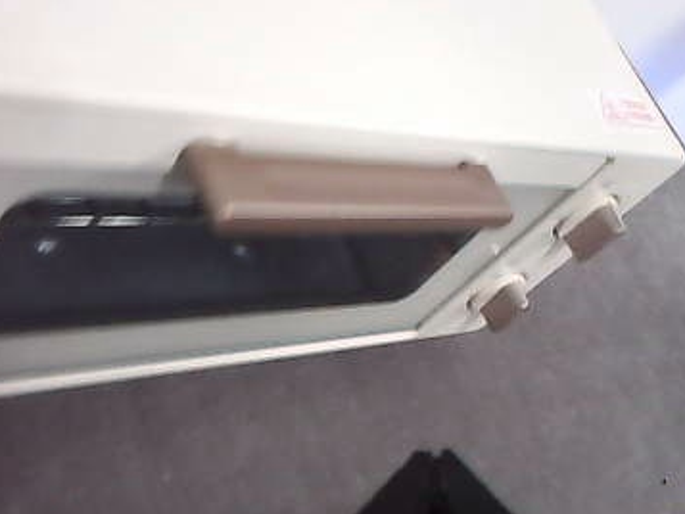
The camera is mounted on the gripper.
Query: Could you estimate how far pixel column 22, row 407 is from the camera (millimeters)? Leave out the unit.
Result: 400
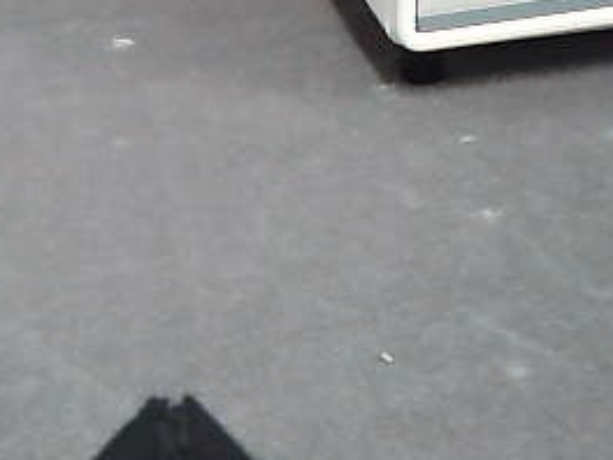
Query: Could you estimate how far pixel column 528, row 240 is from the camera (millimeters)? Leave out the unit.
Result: 362
